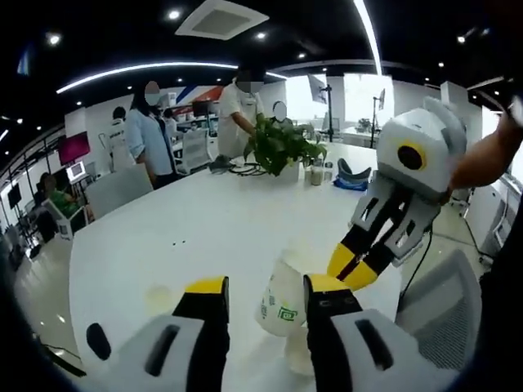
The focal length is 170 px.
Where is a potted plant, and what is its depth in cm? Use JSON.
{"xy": [279, 146], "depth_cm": 70.7}
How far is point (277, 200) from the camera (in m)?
0.704
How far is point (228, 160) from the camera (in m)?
1.115
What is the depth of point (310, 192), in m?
0.749
